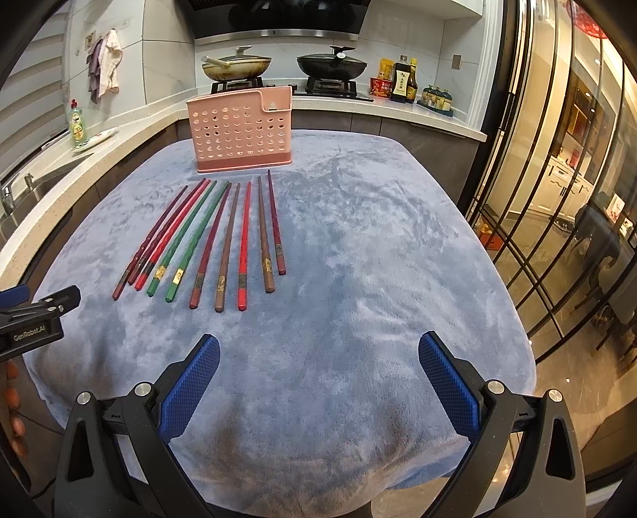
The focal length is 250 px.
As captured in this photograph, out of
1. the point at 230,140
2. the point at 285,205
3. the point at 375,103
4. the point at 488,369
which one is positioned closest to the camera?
the point at 488,369

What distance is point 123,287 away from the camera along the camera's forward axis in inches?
8.45

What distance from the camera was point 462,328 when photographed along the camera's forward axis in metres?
0.204

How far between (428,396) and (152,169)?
0.634 metres

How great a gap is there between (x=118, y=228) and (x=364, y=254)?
1.192 ft

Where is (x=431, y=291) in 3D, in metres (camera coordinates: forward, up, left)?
(0.234, -0.024, -0.113)

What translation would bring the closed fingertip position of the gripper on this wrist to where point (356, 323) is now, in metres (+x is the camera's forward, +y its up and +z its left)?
(0.076, -0.011, -0.030)

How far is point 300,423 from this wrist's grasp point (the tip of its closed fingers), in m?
0.075

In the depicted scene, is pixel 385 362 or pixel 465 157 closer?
pixel 385 362

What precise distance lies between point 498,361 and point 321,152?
18.67 inches

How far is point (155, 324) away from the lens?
0.190 meters

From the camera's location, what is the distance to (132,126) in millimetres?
566

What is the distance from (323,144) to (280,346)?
477mm

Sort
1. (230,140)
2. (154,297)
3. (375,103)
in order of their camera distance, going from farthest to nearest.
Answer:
(375,103) → (230,140) → (154,297)

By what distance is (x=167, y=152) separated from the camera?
510 millimetres

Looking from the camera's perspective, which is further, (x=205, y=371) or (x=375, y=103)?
(x=375, y=103)

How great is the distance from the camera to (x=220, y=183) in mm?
373

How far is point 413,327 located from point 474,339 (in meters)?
0.067

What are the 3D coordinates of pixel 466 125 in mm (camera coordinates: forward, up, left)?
(873, 675, -695)

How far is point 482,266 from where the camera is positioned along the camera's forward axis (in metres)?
0.266

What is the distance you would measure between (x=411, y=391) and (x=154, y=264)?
0.956 feet

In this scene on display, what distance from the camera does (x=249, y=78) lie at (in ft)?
2.732

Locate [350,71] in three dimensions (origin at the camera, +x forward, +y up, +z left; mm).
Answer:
(815, 847, -131)

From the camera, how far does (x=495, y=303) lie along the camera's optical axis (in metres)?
0.226

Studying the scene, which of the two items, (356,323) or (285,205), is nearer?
(356,323)

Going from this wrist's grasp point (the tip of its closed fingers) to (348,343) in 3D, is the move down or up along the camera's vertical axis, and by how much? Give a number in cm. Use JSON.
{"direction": "down", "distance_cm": 2.5}

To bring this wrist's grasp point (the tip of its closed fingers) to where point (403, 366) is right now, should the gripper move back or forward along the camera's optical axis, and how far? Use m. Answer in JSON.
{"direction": "forward", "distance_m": 0.050}
